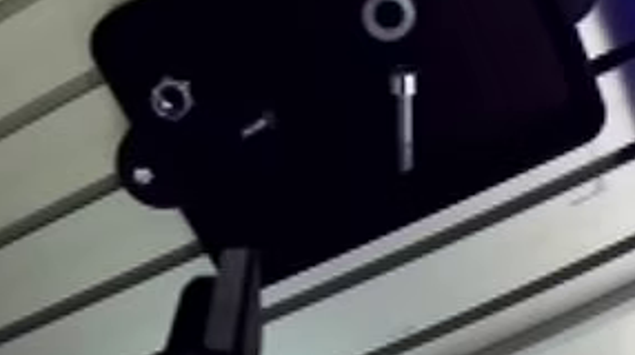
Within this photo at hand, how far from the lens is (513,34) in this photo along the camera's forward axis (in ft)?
1.25

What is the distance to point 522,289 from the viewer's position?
0.44 meters

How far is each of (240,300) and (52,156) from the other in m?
0.29

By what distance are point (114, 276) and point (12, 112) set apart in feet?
0.33

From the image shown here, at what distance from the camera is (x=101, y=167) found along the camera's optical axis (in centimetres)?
40.7

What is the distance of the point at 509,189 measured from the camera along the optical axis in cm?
41.5

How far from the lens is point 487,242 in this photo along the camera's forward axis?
427 mm

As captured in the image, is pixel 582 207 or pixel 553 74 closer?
pixel 553 74

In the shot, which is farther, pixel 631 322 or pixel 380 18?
pixel 631 322

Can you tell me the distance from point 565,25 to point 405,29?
7.2 centimetres

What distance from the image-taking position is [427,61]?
0.38 m

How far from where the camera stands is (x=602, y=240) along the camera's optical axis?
42.8 cm

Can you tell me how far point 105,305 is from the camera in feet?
1.43

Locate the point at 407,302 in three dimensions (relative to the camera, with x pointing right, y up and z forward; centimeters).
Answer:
(4.7, -6.5, 43.9)

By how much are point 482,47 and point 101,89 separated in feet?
0.59

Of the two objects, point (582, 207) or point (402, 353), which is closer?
point (582, 207)

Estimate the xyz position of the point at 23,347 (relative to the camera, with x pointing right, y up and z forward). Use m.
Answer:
(-0.163, -0.094, 0.447)

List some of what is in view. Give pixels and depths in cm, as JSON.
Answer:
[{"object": "large washer", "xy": [385, 14], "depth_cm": 37.5}, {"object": "small screw", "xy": [256, 127], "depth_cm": 38.9}, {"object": "nut", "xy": [174, 100], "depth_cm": 38.4}, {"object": "black tray", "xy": [494, 78], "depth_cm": 38.8}]
